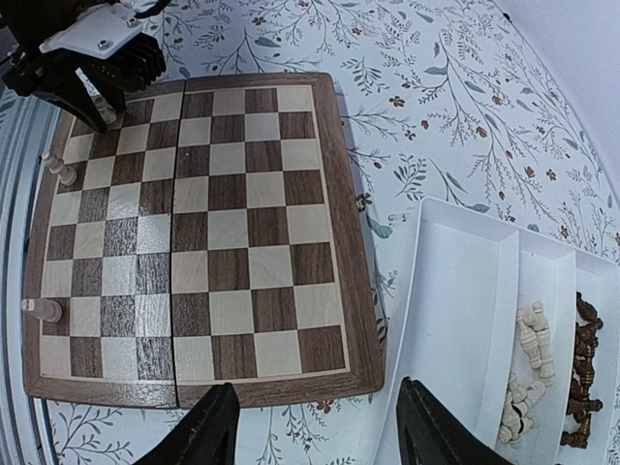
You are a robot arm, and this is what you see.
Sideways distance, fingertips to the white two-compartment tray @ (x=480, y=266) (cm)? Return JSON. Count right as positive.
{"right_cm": 15.4}
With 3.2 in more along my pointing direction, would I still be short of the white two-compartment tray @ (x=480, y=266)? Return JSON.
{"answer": true}
